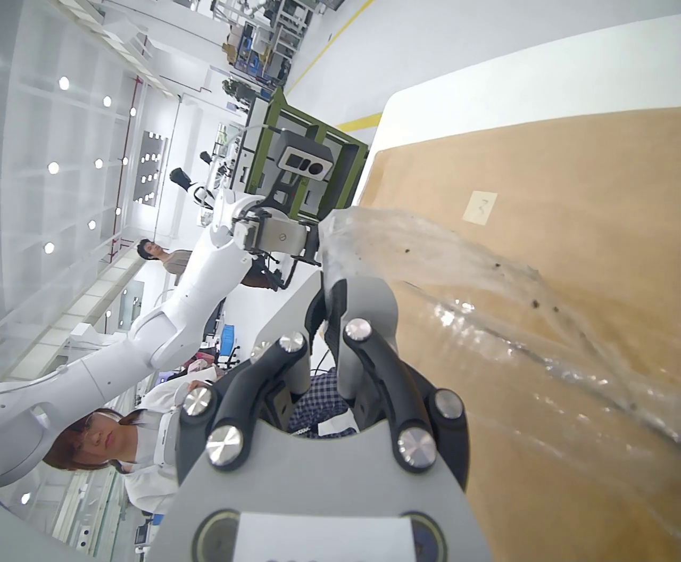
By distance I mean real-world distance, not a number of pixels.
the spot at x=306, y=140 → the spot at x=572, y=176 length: 252 millimeters
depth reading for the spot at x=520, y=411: 116 millimeters
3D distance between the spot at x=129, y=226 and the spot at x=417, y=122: 7180 millimeters
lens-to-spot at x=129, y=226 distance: 5764 millimeters
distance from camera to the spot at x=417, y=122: 477 millimeters
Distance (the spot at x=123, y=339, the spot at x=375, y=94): 2310 millimeters
